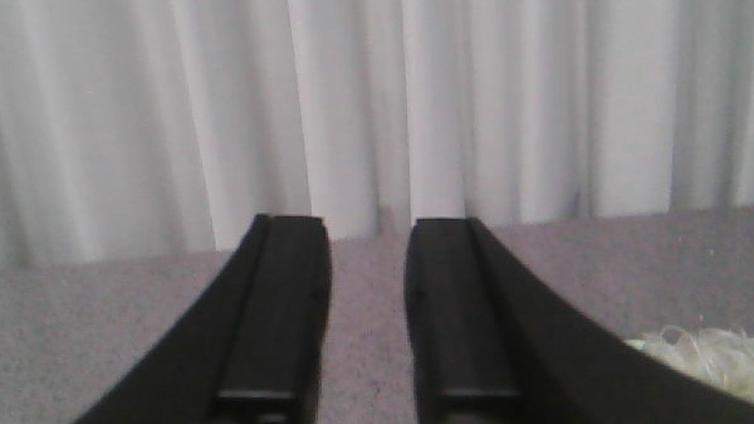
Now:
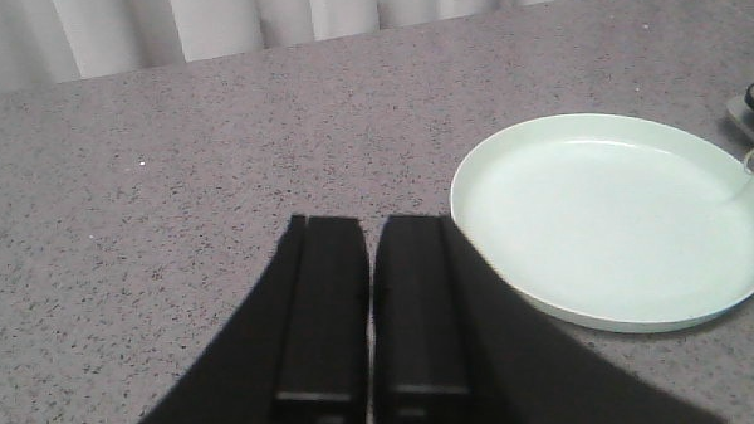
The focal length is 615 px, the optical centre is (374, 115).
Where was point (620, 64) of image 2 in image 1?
[686, 290]
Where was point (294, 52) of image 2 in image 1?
[391, 242]
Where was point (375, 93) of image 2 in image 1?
hidden
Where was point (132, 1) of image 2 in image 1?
[263, 188]
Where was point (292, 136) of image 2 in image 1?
[388, 327]
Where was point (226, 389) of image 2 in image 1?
on the gripper
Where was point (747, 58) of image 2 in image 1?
out of view
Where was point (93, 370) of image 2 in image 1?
out of view
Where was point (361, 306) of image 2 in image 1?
on the gripper
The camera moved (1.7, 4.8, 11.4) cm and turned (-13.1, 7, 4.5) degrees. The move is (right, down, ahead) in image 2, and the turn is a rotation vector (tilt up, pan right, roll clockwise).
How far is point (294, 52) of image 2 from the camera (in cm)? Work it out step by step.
Match in image 1: (391, 242)
Lens distortion: small
Without the rotation = (391, 242) rotated by (13.1, -7, -4.5) degrees = (320, 101)
Disparity in y = 101 - 52 = 49 px
Pixels from centre = 101 - 115 = -14 px
Depth = (focal length * move down - pixels from centre * move ahead) / disparity = (615 * 4.8 - (-14) * 11.4) / 49 = (2952 - (-159.6)) / 49 = 3111.6 / 49 = 63.5 cm
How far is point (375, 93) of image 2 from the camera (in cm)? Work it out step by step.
Match in image 1: hidden, so can't triangulate
Depth by eye ~ 54.9 cm
